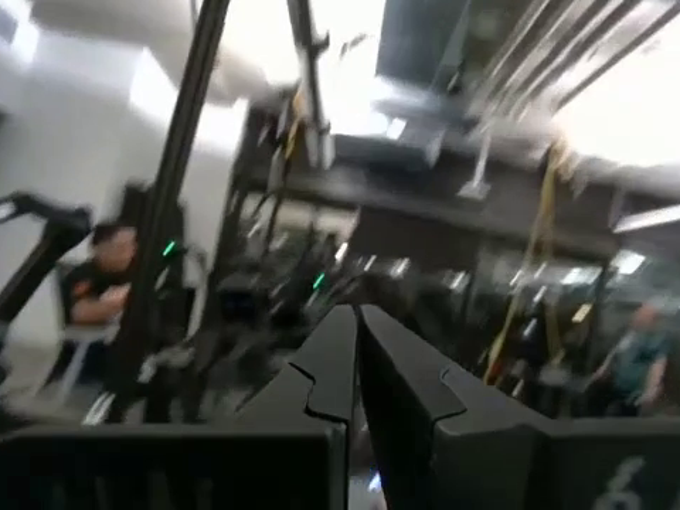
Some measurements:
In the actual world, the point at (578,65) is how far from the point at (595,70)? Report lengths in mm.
124
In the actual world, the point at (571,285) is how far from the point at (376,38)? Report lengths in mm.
2465
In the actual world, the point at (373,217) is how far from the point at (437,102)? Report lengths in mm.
981
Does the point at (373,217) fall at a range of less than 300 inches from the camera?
yep
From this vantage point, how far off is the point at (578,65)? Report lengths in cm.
295
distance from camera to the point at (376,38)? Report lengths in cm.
287
